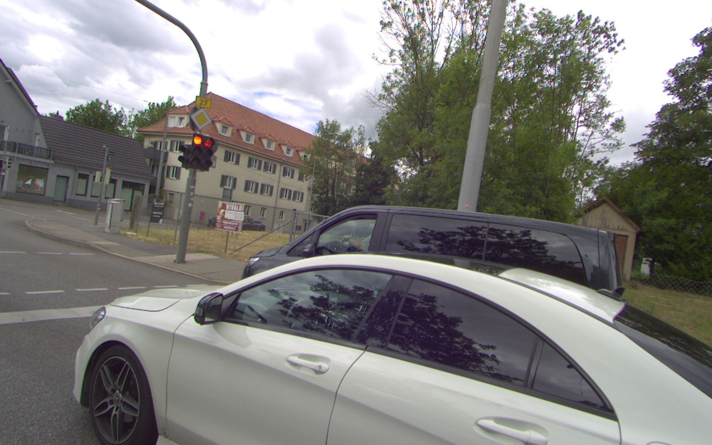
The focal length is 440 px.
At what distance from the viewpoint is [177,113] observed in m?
51.1

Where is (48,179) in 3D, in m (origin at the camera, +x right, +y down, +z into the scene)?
(-25.25, -3.40, 36.77)

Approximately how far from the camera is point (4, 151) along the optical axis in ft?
114

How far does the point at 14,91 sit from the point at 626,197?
150 ft

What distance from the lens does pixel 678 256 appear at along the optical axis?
20.1 meters

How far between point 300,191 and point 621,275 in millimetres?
61931

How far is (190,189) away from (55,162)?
13694 millimetres

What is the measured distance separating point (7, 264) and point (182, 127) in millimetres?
45731

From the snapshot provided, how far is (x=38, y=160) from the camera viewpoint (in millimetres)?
35785

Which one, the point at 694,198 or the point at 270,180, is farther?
the point at 270,180

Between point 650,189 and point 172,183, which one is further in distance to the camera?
point 172,183

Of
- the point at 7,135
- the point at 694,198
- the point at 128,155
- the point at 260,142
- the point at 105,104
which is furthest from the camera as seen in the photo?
the point at 260,142

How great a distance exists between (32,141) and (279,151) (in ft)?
93.0

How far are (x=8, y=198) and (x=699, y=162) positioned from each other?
1783 inches

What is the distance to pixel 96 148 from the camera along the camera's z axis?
4153 centimetres

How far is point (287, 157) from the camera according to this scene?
61.9 metres

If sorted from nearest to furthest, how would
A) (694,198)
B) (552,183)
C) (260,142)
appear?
1. (552,183)
2. (694,198)
3. (260,142)

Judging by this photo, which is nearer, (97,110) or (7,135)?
(7,135)

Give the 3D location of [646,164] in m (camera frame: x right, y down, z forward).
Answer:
(14.74, -2.85, 22.45)

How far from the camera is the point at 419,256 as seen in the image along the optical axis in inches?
88.8

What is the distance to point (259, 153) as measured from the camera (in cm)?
5584

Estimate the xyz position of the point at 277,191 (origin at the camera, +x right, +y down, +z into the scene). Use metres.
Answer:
(-10.67, -3.99, 60.51)

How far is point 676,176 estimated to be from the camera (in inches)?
803
